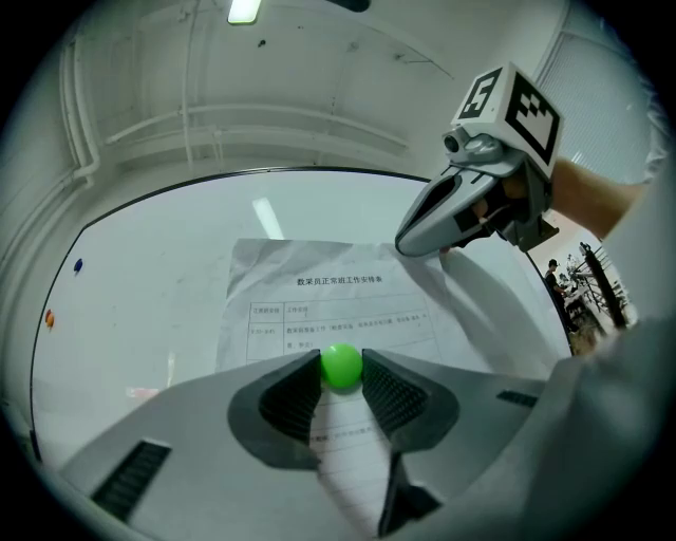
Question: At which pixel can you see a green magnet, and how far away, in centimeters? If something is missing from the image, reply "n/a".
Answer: x=342, y=365, 10.5 cm

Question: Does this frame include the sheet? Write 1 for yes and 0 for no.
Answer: 1

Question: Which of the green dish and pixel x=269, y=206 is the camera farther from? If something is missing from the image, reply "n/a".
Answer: n/a

